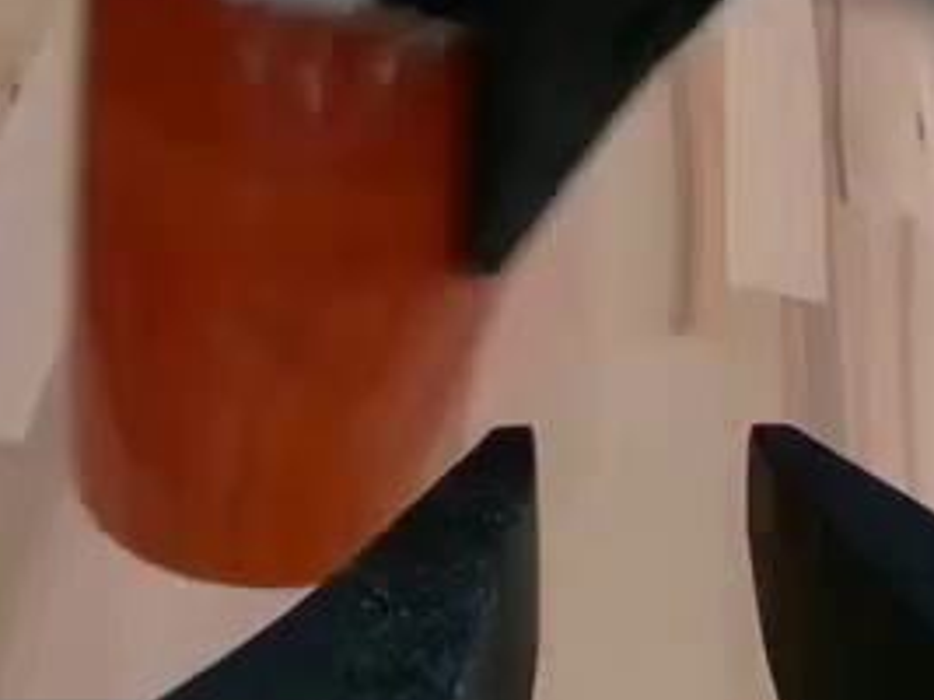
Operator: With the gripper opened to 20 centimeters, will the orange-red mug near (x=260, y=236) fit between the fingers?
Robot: Yep
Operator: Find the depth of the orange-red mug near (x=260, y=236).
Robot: 19.2 centimeters
